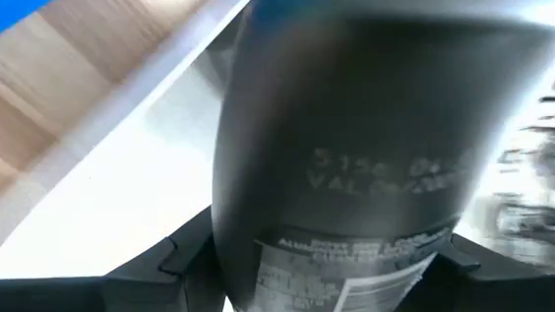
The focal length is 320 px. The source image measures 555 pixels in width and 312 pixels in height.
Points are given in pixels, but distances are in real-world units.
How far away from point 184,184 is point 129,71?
0.06 metres

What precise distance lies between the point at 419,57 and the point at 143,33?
0.397ft

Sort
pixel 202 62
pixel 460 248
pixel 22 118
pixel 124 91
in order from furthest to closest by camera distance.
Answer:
1. pixel 202 62
2. pixel 124 91
3. pixel 22 118
4. pixel 460 248

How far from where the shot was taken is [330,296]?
2.40 inches

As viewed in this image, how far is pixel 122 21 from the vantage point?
0.12 metres

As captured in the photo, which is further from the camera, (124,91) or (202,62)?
(202,62)

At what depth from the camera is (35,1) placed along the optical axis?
0.332ft

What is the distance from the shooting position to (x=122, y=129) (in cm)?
12.7

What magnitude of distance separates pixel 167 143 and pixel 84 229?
0.05 meters

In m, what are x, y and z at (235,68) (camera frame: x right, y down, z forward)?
(-0.007, -0.014, 0.051)

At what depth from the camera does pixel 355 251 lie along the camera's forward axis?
5.5 centimetres

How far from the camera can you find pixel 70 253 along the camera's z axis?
0.12 m

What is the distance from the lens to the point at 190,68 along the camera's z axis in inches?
5.74

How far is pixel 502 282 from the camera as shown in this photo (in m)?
0.05

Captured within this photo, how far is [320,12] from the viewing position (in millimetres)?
39

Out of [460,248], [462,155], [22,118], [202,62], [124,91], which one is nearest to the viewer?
[462,155]

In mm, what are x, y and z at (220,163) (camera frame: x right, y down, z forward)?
(-11, 1, 61)

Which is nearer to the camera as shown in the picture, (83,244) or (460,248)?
(460,248)

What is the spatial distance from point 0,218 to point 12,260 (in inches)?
0.61

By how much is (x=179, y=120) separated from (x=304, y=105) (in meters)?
0.11

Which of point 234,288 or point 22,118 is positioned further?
point 22,118

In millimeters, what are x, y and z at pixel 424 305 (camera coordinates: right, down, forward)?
(32, 33, 71)
